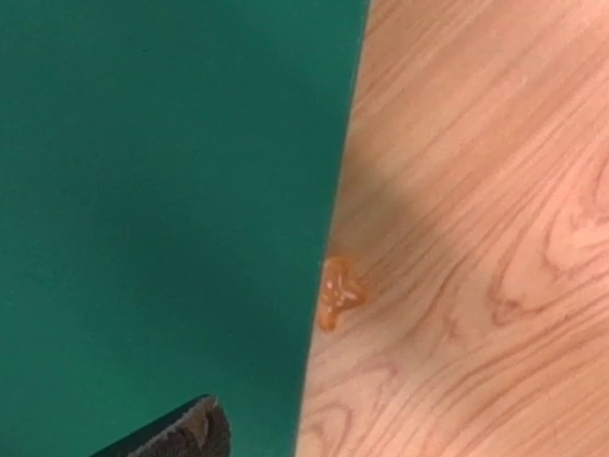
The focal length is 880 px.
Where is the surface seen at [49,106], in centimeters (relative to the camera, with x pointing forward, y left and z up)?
(19.7, 5.1, 2.4)

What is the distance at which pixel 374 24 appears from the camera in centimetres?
21.7

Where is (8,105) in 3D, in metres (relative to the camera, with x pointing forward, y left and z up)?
(0.198, 0.059, 0.025)

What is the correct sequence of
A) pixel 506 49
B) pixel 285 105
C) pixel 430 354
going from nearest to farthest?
pixel 285 105 < pixel 506 49 < pixel 430 354

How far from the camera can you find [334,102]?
0.19 meters

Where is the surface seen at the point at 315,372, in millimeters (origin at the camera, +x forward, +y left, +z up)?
(245, -4, -40)

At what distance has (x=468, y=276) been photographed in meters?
0.23

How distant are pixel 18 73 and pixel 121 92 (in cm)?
2.1

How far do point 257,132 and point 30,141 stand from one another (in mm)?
47

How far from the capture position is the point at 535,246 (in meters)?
0.23

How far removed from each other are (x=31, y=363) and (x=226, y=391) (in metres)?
0.04

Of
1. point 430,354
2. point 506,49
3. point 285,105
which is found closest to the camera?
point 285,105

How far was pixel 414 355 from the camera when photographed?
0.786 ft

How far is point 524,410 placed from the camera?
0.24m

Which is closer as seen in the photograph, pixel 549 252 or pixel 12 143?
pixel 12 143

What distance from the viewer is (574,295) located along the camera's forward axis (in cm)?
22.9

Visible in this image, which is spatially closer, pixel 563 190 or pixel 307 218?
pixel 307 218

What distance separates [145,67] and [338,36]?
0.132 ft

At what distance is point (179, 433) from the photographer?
13.0cm

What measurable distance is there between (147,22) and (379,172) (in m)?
0.07

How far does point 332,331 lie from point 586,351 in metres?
0.07

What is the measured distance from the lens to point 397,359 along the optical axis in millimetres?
240

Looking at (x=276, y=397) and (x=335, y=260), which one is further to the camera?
(x=335, y=260)
